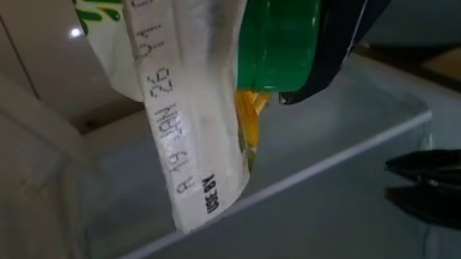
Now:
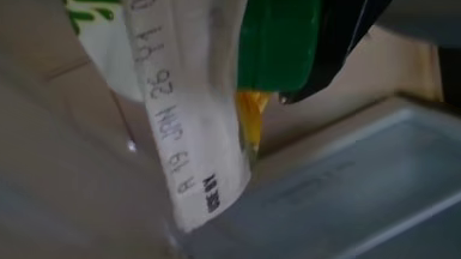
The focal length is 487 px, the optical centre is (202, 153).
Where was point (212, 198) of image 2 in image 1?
on the gripper
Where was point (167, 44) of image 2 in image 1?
moved
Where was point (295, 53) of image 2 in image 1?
on the gripper
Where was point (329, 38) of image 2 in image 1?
on the gripper
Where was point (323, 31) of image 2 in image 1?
on the gripper
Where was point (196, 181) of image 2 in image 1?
moved
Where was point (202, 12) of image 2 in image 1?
moved
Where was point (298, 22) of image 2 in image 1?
on the gripper
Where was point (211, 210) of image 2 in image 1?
on the gripper
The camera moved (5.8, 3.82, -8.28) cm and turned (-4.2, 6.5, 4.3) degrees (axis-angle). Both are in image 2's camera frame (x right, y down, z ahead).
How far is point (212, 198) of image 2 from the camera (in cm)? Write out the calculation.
Match in image 1: it moves with the camera, so can't triangulate
Estimated depth ≈ 8.5 cm
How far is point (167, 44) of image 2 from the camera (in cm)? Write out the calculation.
Match in image 1: it moved, so can't triangulate
Estimated depth ≈ 6.7 cm
